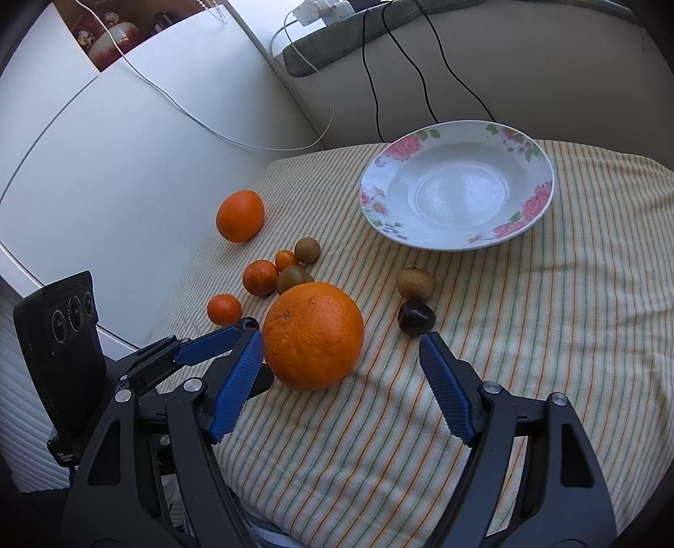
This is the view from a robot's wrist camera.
Planning a pinch grasp on the large orange at x=313, y=335: how wide is it, in inches? Tell me briefly. Answer: Something like 2.5 inches.
How far is the floral plate at x=531, y=211 from the large orange at x=313, y=335, in inches? Tell me briefly. Answer: Looks like 6.6 inches.
Estimate depth: the floral plate at x=531, y=211. Give it in inches. Tell me briefly. Answer: About 5.6 inches.
